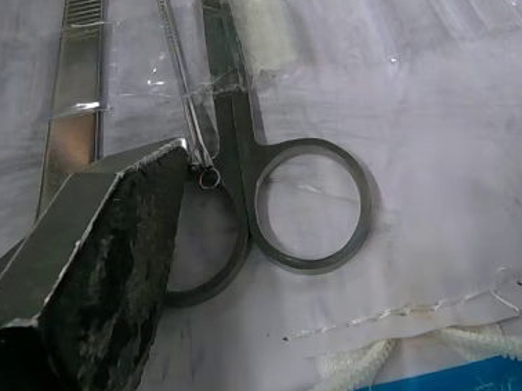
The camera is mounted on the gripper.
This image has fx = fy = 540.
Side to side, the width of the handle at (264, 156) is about 2.3 cm.
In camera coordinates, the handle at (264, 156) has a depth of 10.9 cm.
